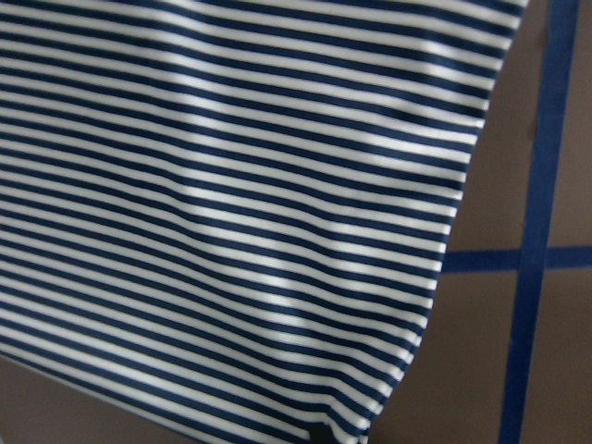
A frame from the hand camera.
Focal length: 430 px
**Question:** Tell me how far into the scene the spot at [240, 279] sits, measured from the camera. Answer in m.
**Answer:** 0.176 m

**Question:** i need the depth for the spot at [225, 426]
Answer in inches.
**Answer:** 7.3 in

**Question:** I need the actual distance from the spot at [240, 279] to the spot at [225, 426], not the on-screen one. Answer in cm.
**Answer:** 6.6 cm

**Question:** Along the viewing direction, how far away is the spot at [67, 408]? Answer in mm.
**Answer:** 219 mm

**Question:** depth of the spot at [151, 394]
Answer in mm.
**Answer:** 191 mm

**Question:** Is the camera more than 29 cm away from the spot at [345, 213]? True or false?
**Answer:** false

